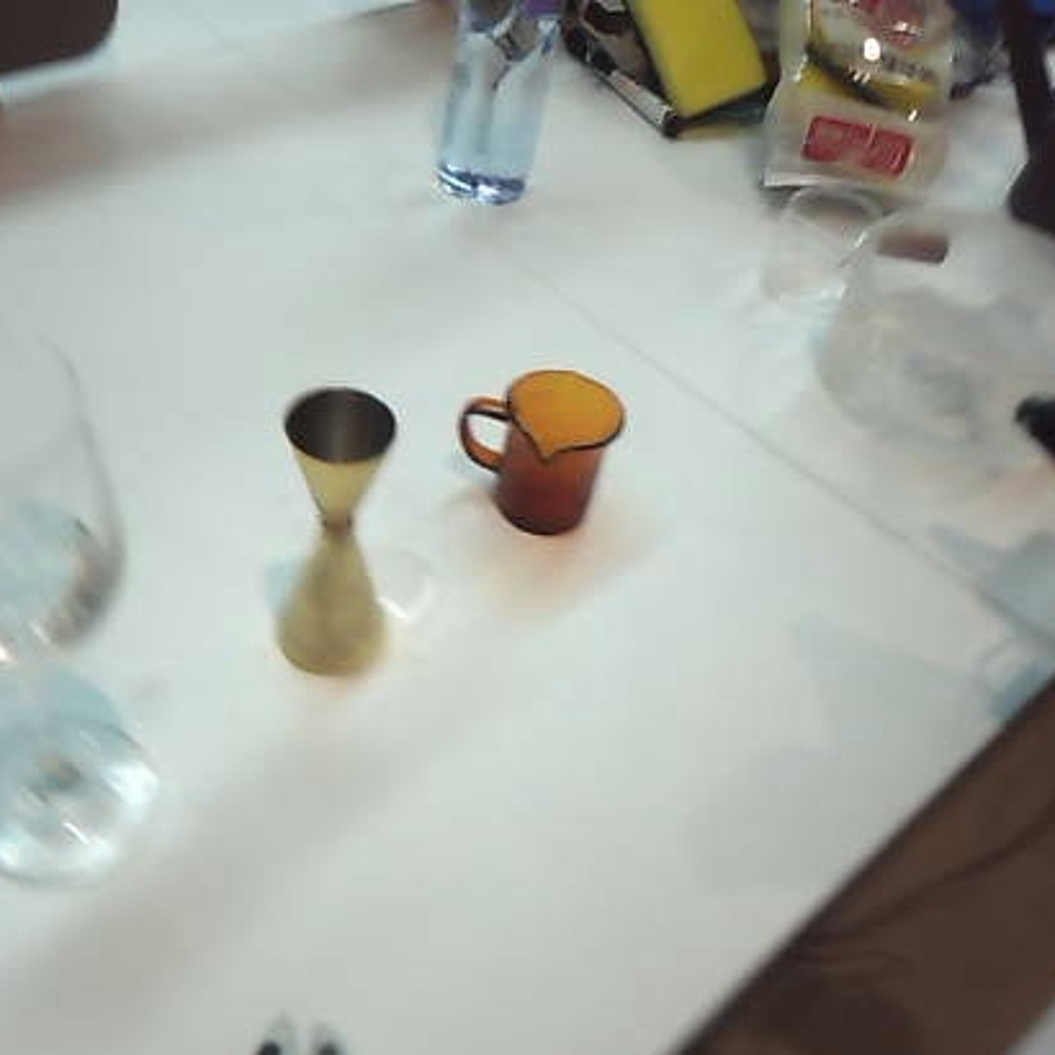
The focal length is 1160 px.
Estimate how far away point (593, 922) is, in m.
0.456
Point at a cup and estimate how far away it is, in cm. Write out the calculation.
Position in the image: (562, 418)
Edges: (502, 511), (562, 372)
Size in the image = sqrt((562 - 502)**2 + (511 - 372)**2) = 151 px
Real size ~ 7.4 cm
Depth = focal length * real size / size in the image = 1160 * 7.4 / 151 = 56.8 cm
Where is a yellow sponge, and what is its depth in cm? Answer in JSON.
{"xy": [701, 45], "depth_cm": 85.3}
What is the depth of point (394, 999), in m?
0.429
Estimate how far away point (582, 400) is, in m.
0.575
